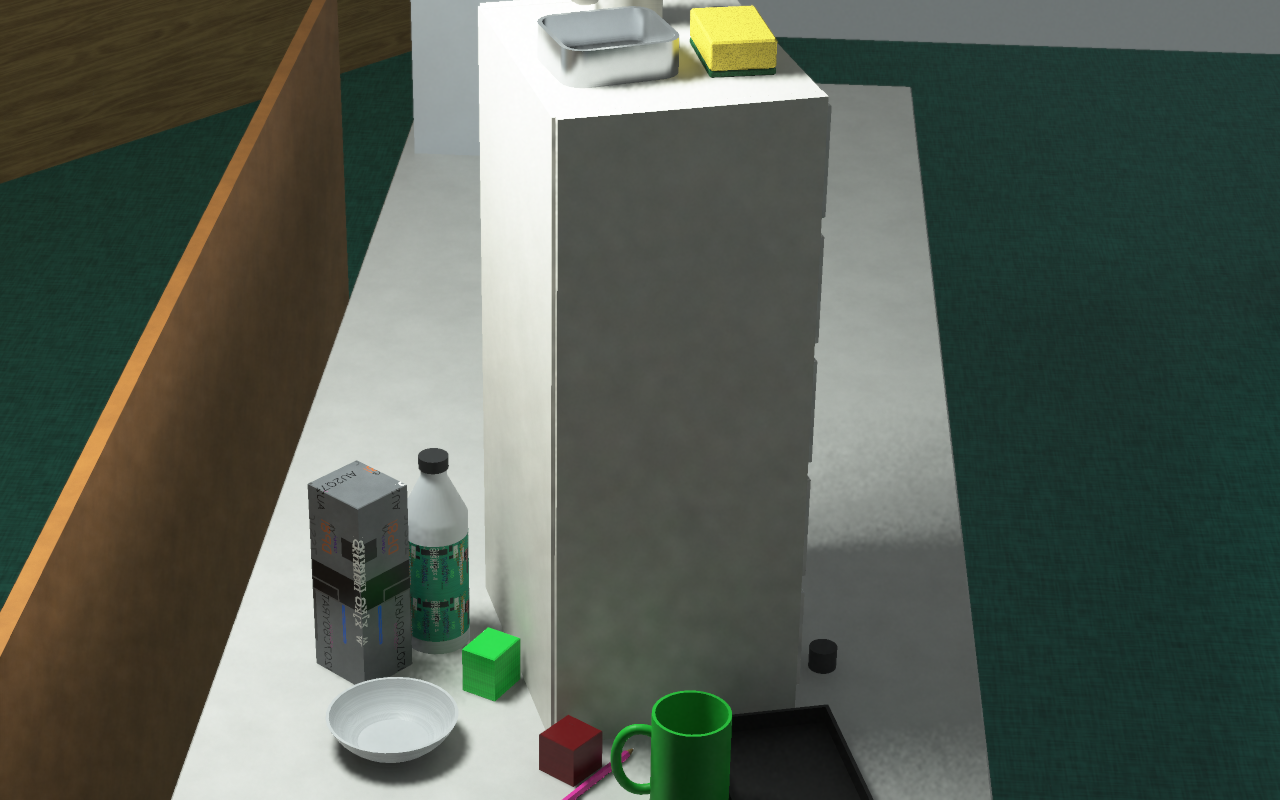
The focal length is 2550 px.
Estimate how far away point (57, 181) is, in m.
5.973
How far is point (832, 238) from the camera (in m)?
3.502
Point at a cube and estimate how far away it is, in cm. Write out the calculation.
Pixel: (570, 750)
Endpoints: (539, 734), (601, 766)
Apparent size = √((601 − 539)² + (766 − 734)²) = 70 px
Actual size ≈ 6.8 cm
Depth = focal length × actual size ÷ apparent size = 2550 × 6.8 ÷ 70 = 247.7 cm
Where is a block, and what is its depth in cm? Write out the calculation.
Pixel: (491, 664)
Endpoints: (491, 628), (491, 700)
Apparent size = 700 − 628 = 72 px
Actual size ≈ 7.1 cm
Depth = focal length × actual size ÷ apparent size = 2550 × 7.1 ÷ 72 = 251.5 cm
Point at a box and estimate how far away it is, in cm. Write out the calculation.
Pixel: (360, 573)
Endpoints: (355, 461), (366, 680)
Apparent size = √((366 − 355)² + (680 − 461)²) = 219 px
Actual size ≈ 21.7 cm
Depth = focal length × actual size ÷ apparent size = 2550 × 21.7 ÷ 219 = 252.7 cm
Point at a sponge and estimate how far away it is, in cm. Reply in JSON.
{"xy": [733, 41], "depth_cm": 222.3}
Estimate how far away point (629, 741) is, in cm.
244.9
